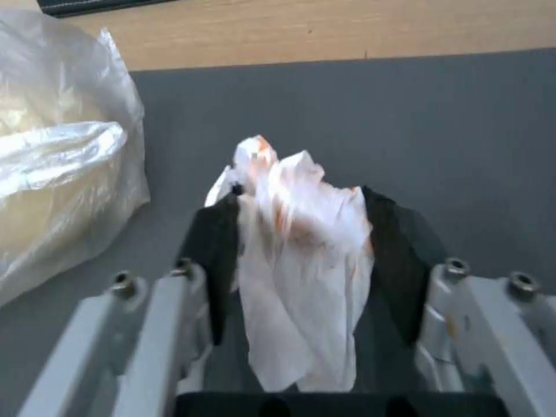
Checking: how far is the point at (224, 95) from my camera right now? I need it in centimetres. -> 19 centimetres
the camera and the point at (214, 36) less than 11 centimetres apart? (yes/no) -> No
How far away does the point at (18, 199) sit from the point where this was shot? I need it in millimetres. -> 102 millimetres
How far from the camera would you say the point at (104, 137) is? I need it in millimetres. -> 122 millimetres
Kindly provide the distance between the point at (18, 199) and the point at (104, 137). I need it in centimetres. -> 3 centimetres
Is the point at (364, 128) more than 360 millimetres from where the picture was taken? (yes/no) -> No
